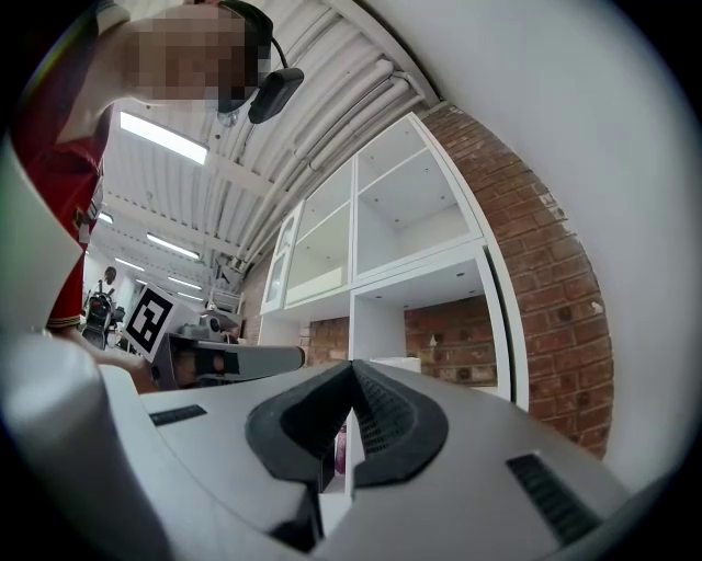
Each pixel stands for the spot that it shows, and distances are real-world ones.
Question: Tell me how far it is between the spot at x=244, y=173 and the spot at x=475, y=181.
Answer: Roughly 235.7 cm

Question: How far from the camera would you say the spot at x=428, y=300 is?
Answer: Roughly 44.1 cm

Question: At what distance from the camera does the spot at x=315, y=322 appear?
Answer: Roughly 106.5 cm

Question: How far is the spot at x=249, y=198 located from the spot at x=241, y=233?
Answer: Roughly 93.4 cm

